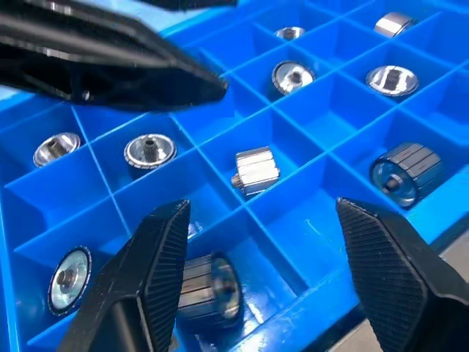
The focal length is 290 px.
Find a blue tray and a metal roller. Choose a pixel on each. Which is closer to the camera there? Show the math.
Blue tray: at (325, 131), depth: about 20.9 cm
Metal roller: at (210, 301), depth: about 12.2 cm
Compare the depths: 12.2 < 20.9
Closer: metal roller
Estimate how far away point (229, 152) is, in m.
0.191
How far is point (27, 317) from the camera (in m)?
0.121
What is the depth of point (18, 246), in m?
0.147
